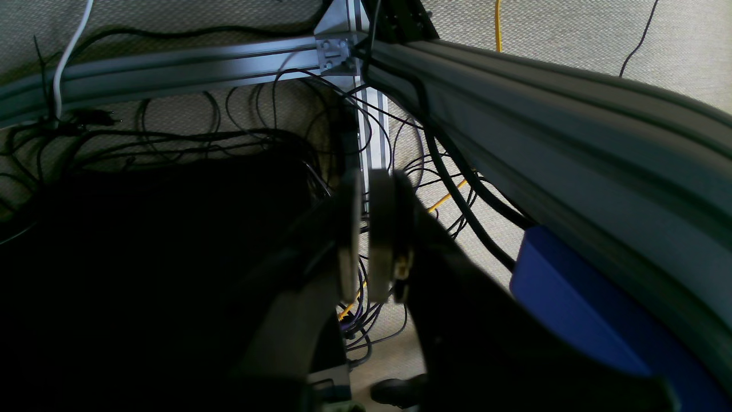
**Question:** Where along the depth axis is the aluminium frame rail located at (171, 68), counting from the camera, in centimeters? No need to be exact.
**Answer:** 45 cm.

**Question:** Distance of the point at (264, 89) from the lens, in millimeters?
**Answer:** 498 mm.

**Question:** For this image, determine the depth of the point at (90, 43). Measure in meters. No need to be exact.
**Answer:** 0.42 m.

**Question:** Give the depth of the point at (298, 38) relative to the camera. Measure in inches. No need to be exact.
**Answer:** 18 in.

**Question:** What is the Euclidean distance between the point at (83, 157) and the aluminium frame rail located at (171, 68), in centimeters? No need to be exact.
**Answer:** 21 cm.

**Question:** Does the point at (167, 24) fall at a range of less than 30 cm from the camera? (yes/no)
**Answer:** No.

